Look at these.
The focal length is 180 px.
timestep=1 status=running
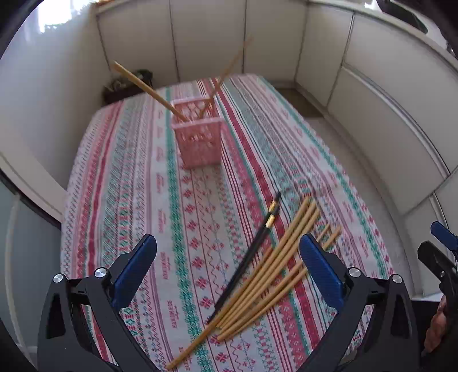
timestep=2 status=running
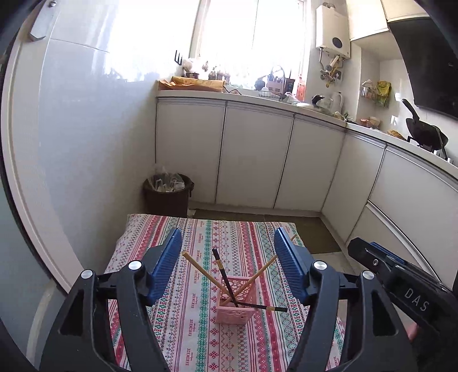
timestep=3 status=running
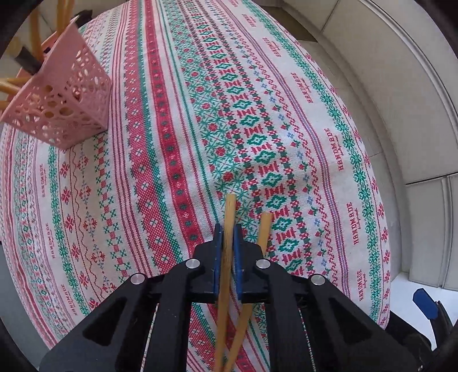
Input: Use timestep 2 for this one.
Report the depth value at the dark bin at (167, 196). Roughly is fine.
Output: 816 mm
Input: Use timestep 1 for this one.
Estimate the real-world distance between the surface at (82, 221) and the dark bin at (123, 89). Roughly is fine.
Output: 651 mm
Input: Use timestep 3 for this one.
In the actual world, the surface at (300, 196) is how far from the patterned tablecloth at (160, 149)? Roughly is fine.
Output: 117 mm
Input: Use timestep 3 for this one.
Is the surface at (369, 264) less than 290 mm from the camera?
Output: yep
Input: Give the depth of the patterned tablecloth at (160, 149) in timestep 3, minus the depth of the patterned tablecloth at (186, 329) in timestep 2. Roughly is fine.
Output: -137 mm
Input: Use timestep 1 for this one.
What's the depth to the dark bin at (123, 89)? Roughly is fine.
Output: 596 mm
